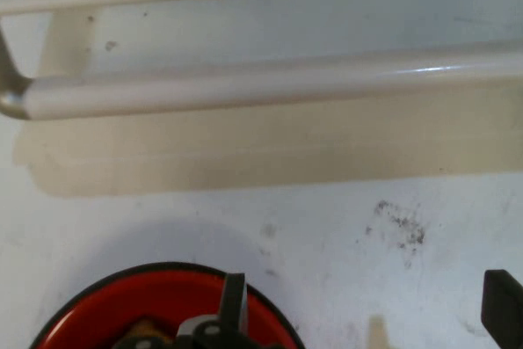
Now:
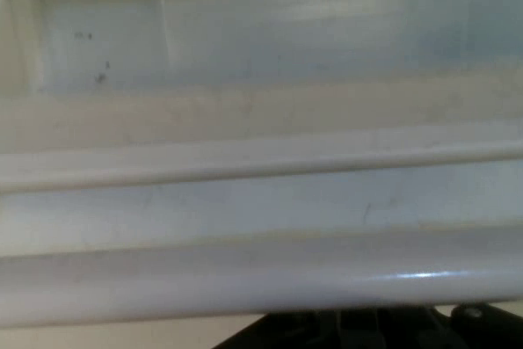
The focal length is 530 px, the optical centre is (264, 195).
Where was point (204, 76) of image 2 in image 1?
out of view
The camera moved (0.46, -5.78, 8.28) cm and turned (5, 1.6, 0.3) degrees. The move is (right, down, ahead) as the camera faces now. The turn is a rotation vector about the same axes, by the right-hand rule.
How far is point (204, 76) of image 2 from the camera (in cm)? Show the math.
Same point in image 1: out of view, so can't triangulate
Estimated depth ~ 29.8 cm
